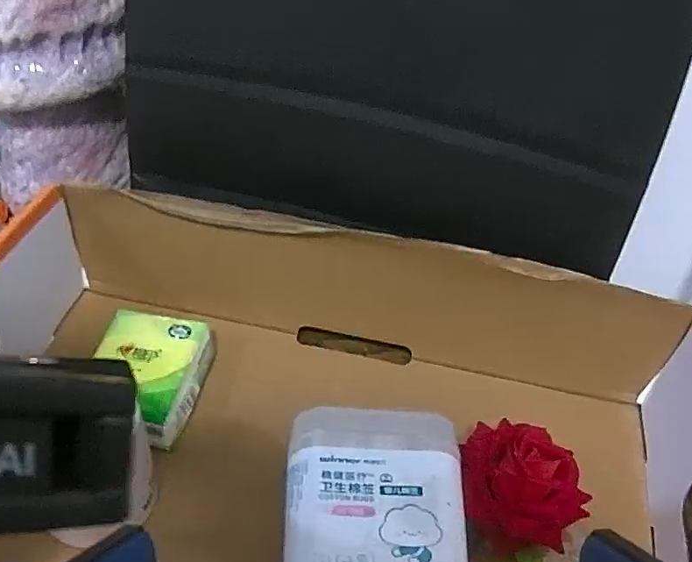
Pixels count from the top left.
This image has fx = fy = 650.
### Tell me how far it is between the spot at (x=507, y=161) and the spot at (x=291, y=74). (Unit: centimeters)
10.1 cm

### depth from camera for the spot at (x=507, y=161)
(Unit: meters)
0.268 m

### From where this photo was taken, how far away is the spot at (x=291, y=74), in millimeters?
280 mm

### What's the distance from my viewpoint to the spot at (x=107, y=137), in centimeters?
39.5 cm

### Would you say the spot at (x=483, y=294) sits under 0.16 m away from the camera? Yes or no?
no

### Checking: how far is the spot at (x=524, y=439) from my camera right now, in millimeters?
249 mm

